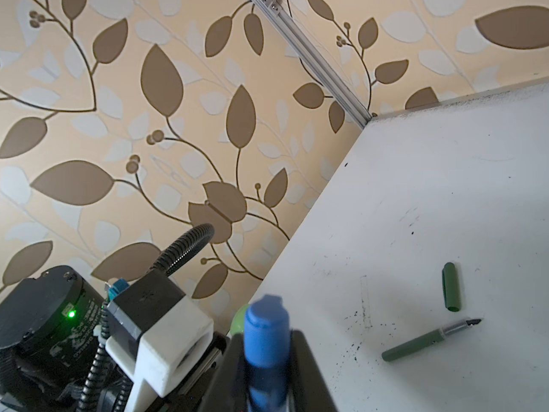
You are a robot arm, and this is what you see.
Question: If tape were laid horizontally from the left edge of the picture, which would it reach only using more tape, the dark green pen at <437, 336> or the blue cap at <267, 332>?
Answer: The dark green pen.

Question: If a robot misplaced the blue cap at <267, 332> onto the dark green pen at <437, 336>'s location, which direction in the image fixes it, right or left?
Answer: Left.

